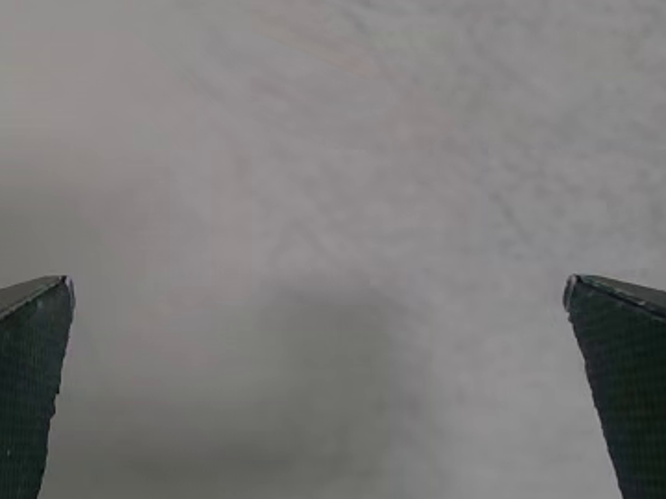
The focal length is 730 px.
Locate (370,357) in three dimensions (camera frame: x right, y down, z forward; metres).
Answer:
(0.007, 0.022, 0.153)

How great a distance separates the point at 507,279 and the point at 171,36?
0.344ft

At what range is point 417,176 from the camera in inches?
7.05

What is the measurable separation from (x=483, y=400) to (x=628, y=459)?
6.3cm

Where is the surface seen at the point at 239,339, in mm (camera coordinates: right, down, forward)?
(-19, 18, 149)

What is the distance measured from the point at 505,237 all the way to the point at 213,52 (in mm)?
87

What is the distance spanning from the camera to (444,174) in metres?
0.18

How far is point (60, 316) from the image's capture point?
0.10m

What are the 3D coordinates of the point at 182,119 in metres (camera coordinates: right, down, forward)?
(-0.037, -0.032, 0.175)

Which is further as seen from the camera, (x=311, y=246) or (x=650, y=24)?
(x=650, y=24)

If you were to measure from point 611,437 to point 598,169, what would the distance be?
11.2 cm

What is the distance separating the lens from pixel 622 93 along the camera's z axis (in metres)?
0.21

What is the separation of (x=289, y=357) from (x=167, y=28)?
0.318 ft

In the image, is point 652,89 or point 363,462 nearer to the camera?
point 363,462

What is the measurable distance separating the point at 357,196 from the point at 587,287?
79 millimetres

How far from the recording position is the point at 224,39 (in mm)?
190

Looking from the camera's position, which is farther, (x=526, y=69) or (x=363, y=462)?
(x=526, y=69)

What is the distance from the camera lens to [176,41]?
18.8cm

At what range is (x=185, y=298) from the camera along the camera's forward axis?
0.497ft

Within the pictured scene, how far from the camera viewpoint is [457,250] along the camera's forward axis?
0.17 m

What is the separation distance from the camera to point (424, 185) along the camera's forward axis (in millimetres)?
178
